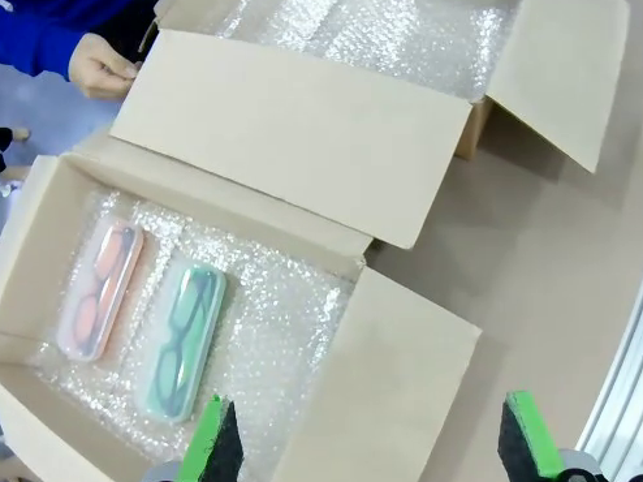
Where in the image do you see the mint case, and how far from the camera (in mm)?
(182, 338), 459 mm

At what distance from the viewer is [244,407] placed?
43.2cm

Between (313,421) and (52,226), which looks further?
(52,226)

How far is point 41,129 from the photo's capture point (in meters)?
1.980

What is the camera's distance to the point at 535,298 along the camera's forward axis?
399 mm

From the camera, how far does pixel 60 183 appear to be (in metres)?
0.480

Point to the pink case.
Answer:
(102, 293)

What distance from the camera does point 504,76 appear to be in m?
0.335

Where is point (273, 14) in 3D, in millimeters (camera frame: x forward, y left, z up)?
(541, 61, 281)

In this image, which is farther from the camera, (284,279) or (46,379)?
(46,379)

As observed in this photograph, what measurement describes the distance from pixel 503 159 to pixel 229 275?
299 mm

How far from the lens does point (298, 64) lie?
1.325 feet

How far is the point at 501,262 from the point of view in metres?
0.416

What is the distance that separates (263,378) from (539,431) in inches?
14.02

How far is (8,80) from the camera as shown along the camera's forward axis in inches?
86.83

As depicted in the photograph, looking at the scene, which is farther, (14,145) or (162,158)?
(14,145)

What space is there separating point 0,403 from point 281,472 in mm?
341

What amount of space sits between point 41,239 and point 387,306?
395 mm

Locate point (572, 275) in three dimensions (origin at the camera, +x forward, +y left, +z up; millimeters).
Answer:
(397, -233, -29)
